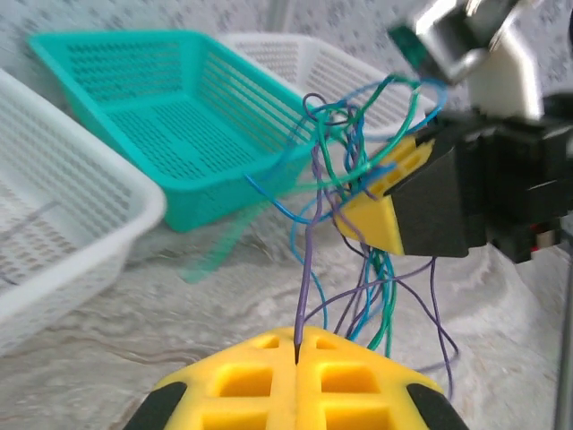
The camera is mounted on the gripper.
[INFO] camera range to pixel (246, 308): 0.353m
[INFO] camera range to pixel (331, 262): 0.428m
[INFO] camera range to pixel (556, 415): 0.352m
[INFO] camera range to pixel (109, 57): 0.509m
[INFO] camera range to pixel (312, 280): 0.398m
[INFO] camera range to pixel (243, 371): 0.072m
